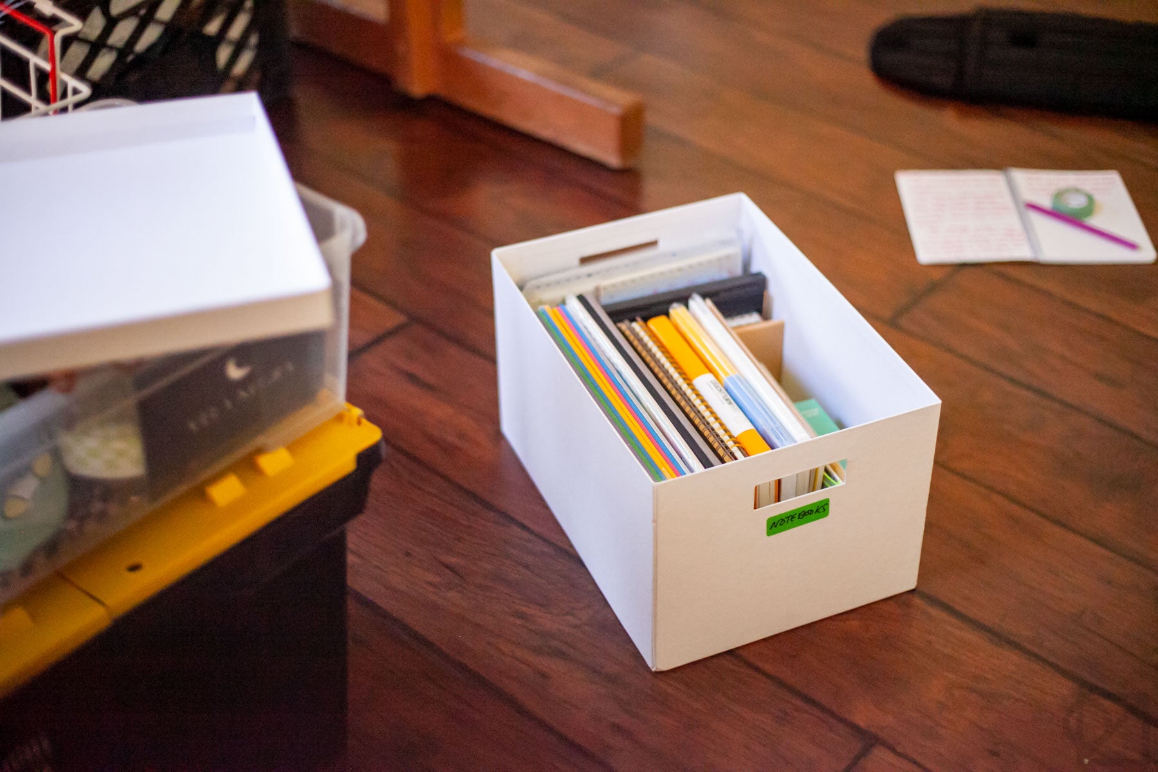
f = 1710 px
* **real length of the box handle cutout at pixel (799, 484):** 0.08 m
* **approx. length of the white notebook at pixel (1019, 224):** 0.27 m
* **the pink pencil at pixel (1082, 224) depth estimate:** 1.86 m
